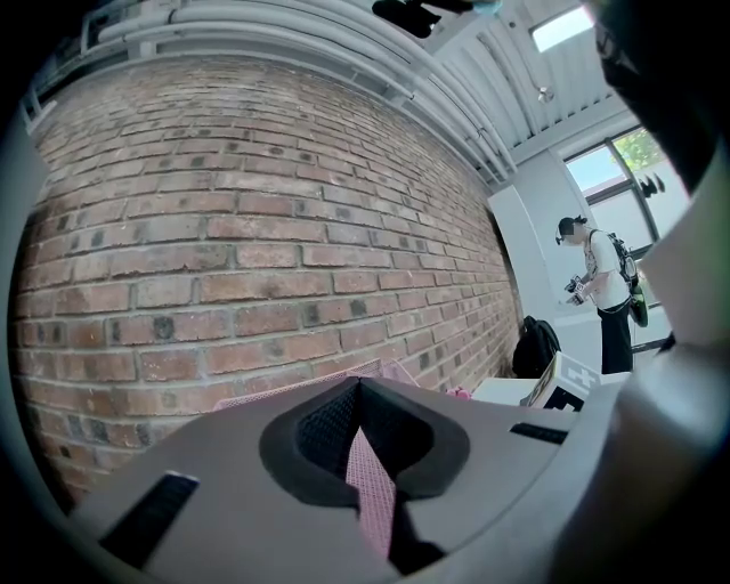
distance from camera to pixel (218, 313)	23 centimetres
distance from camera to pixel (334, 317)	34 centimetres
distance from camera to pixel (251, 184)	29 centimetres
distance from camera to pixel (459, 323)	59 centimetres
distance from camera to pixel (325, 357)	31 centimetres
distance from camera to pixel (469, 159)	160 centimetres
pixel (504, 248) distance to camera	136 centimetres
